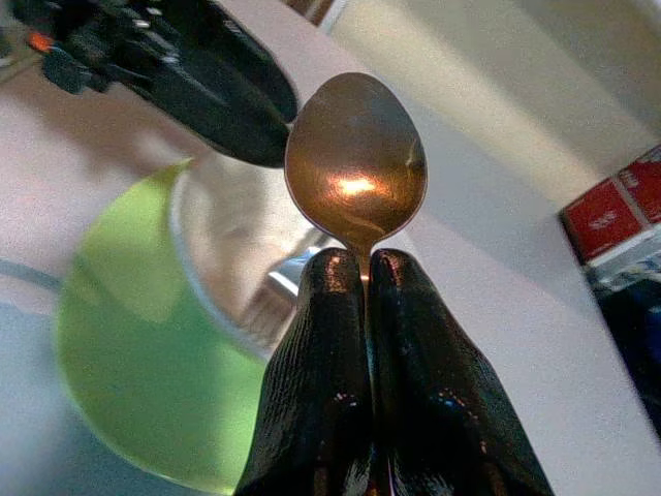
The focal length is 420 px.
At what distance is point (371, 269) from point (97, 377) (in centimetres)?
14.5

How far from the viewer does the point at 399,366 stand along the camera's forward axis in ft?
0.209

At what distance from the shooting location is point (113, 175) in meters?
0.252

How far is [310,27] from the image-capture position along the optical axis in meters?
0.623

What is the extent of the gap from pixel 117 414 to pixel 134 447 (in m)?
0.016

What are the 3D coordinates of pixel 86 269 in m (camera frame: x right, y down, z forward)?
(-0.119, 0.012, 0.204)

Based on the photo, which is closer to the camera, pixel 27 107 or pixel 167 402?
pixel 167 402

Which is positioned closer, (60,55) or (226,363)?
(60,55)

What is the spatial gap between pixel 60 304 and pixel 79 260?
0.025m

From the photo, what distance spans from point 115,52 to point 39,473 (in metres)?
0.153

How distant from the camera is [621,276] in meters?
0.692

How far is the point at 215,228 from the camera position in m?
0.232

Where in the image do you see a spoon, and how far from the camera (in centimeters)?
(356, 159), 12.1 centimeters

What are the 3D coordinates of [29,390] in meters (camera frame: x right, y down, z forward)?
(-0.121, 0.058, 0.169)

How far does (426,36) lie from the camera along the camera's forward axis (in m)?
0.680

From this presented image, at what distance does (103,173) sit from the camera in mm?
249

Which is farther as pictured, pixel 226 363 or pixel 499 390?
pixel 226 363

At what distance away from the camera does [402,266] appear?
0.089 meters
